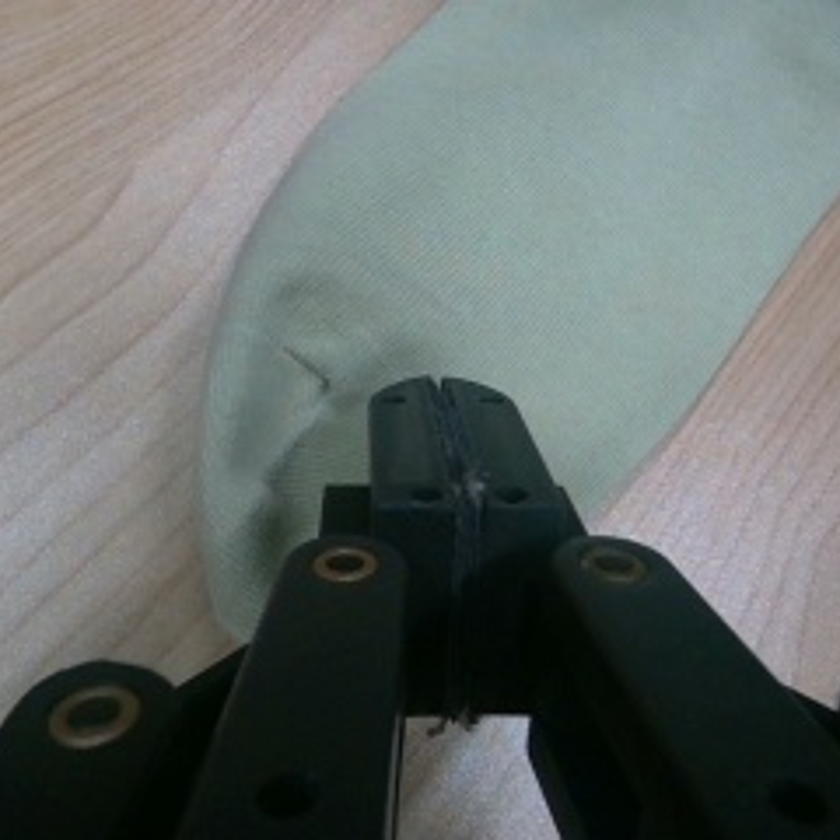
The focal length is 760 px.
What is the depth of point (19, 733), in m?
0.06
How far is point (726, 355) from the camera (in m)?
0.13
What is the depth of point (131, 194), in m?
0.12
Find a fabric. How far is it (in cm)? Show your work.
Location: (558, 194)
Edges: (357, 91), (697, 388)
Apparent size = √((697 − 357)² + (388 − 91)²) = 451 px
Real size ≈ 7.7 cm
Depth = focal length × real size / apparent size = 760 × 7.7 / 451 = 13.0 cm
